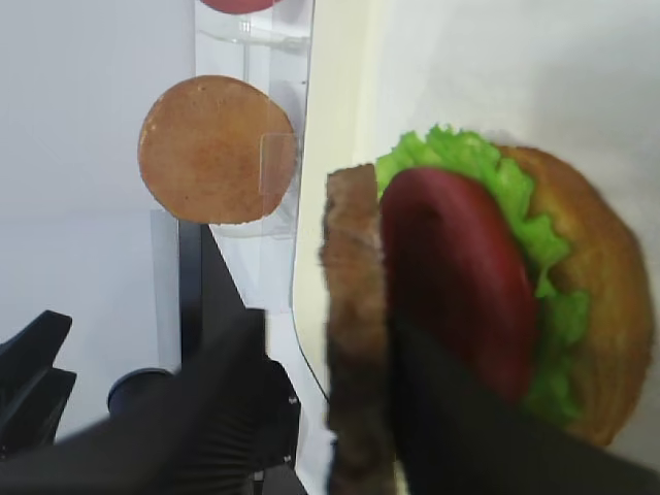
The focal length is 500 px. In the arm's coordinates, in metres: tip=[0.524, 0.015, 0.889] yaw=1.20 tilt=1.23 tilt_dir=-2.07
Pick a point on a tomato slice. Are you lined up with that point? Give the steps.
Tomato slice: at (459, 279)
Going straight down, the gripper lands at: (463, 314)
Gap right in the picture ≈ -0.002 m
Gap up in the picture ≈ 0.009 m
Picture right, in the arm's axes = (cos(yaw), sin(yaw)) = (cos(1.20), sin(1.20)) = (0.362, 0.932)
Picture up, in the arm's axes = (-sin(yaw), cos(yaw)) = (-0.932, 0.362)
Move = gap right × picture right + gap up × picture up = -0.002 × (0.362, 0.932) + 0.009 × (-0.932, 0.362) = (-0.009, 0.001) m
Goal = tip + move = (0.524, 0.015) + (-0.009, 0.001) = (0.515, 0.016) m
Distance to move = √((-0.009)² + 0.001²) = 0.009 m
Lined up (within 0.02 m)? 0.009 < 0.02, so yes
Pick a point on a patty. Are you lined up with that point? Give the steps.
Patty: at (356, 341)
Going straight down, the gripper lands at: (463, 314)
Gap right in the picture ≈ 0.019 m (measured in the arm's xy plane; from this camera angle, the point appears left of the landing spot)
Gap up in the picture ≈ 0.007 m (measured in the arm's xy plane; from this camera angle, the point appears below the landing spot)
Picture right, in the arm's axes = (cos(yaw), sin(yaw)) = (cos(1.20), sin(1.20)) = (0.362, 0.932)
Picture up, in the arm's axes = (-sin(yaw), cos(yaw)) = (-0.932, 0.362)
Move = gap right × picture right + gap up × picture up = 0.019 × (0.362, 0.932) + 0.007 × (-0.932, 0.362) = (0.000, 0.020) m
Goal = tip + move = (0.524, 0.015) + (0.000, 0.020) = (0.524, 0.035) m
Distance to move = √(0.000² + 0.020²) = 0.02000 m
Lined up (within 0.02 m)? 0.02000 ≥ 0.02, so no
